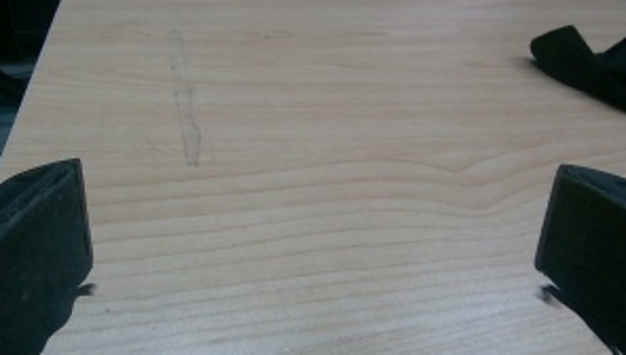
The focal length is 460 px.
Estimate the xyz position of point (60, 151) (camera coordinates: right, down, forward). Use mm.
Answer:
(-113, -12, 194)

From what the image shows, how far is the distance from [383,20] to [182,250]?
282mm

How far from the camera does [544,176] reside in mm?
229

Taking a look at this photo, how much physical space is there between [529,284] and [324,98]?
0.460 feet

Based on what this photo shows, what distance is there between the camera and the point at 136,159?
0.198 m

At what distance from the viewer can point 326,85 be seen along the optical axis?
0.274 metres

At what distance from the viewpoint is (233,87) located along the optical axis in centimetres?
25.7

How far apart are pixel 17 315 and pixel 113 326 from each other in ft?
0.266

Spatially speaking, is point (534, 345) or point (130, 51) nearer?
point (534, 345)

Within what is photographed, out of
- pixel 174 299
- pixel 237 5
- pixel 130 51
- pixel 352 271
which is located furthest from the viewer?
pixel 237 5

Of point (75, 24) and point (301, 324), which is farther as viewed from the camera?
point (75, 24)

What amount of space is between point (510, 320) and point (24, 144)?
20.8 centimetres

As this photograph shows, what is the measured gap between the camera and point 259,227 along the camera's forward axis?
6.98 inches

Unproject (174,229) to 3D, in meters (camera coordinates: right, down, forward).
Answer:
(-0.052, 0.020, 0.170)

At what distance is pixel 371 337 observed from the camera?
0.485 feet

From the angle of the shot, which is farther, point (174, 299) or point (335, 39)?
point (335, 39)

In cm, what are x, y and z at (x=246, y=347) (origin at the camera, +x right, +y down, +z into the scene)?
(-2.0, 5.1, 13.8)

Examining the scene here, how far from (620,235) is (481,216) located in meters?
0.124

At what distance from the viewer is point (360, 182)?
206 millimetres

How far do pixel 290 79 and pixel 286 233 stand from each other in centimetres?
12.7

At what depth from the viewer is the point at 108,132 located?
0.688 ft

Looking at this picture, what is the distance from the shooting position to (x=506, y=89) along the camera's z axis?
0.298m

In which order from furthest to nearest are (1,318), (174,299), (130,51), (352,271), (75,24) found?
1. (75,24)
2. (130,51)
3. (352,271)
4. (174,299)
5. (1,318)
